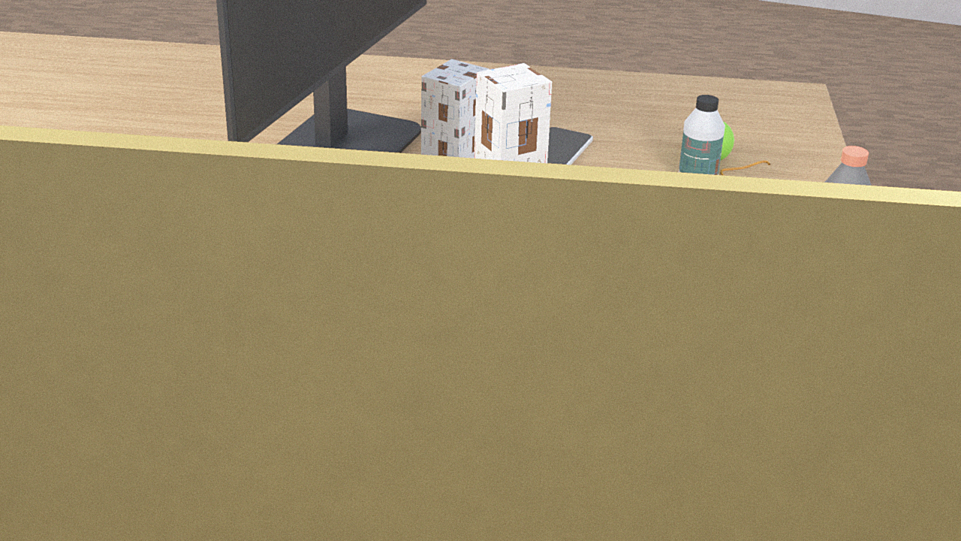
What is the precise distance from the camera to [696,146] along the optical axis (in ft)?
5.744

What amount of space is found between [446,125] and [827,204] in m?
1.045

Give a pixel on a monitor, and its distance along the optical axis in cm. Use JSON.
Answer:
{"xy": [304, 62], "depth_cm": 168.2}

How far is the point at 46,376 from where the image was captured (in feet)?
2.972

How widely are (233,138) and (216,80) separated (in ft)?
1.787

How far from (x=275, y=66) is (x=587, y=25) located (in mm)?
2669

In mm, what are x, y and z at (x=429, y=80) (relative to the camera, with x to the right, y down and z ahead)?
(-71, -260, 1757)

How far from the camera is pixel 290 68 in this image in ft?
5.407

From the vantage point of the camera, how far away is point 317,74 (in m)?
1.724

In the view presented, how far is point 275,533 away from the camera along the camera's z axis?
3.152ft

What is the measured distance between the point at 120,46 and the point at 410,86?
0.519 meters

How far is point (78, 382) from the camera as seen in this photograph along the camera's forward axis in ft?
2.972

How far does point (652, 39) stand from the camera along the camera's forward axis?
406.0 cm

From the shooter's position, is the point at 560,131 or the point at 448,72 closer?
the point at 448,72

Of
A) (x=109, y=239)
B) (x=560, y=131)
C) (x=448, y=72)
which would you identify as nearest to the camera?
(x=109, y=239)

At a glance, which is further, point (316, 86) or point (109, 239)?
point (316, 86)

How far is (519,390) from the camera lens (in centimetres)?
87.0

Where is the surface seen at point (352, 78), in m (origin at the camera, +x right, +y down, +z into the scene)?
(-0.208, -0.312, 2.084)
